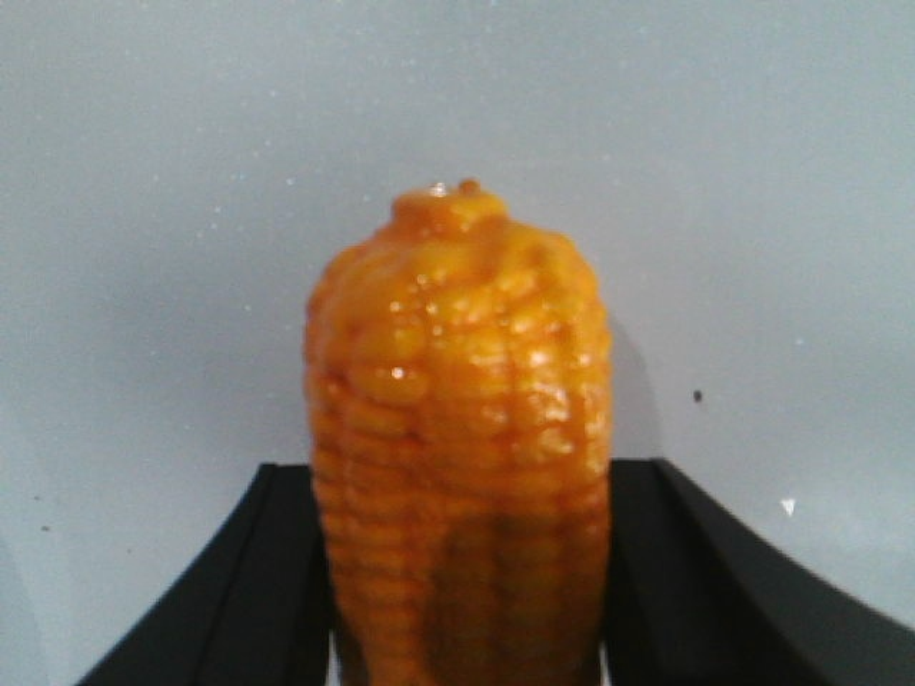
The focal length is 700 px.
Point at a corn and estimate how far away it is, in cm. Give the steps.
Location: (455, 346)
Edge pixels: (312, 433), (609, 433)
Apparent span = 609 - 312 = 297 px
Actual span ~ 3.6 cm
Depth = focal length * actual span / apparent span = 700 * 3.6 / 297 = 8.5 cm
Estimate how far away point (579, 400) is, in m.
0.082
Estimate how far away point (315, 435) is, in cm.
8.8
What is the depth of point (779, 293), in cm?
11.2
